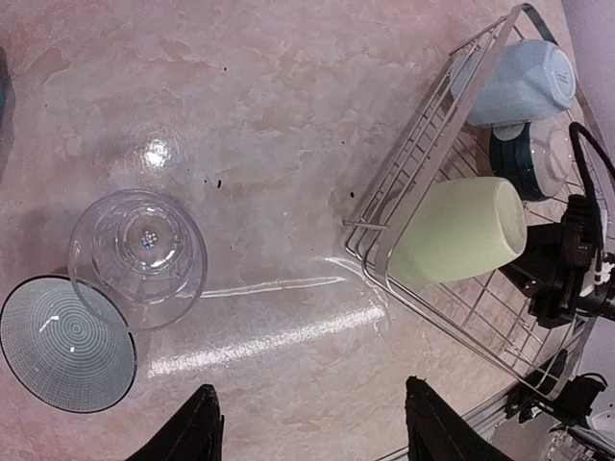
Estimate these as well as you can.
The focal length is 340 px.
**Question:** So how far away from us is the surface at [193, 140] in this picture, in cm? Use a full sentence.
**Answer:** In this image, the depth of the surface at [193, 140] is roughly 25.6 centimetres.

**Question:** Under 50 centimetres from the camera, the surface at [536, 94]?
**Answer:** Yes.

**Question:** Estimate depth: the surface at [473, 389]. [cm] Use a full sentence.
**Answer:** Along the camera's viewing axis, the surface at [473, 389] is 43.0 centimetres out.

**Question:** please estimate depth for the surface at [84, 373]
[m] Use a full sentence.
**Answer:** The distance between the lens and the surface at [84, 373] is 0.220 metres.

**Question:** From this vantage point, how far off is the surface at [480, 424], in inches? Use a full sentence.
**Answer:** From where the picture was taken, the surface at [480, 424] is about 18.1 inches away.

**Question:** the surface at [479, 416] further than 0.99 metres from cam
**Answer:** No.

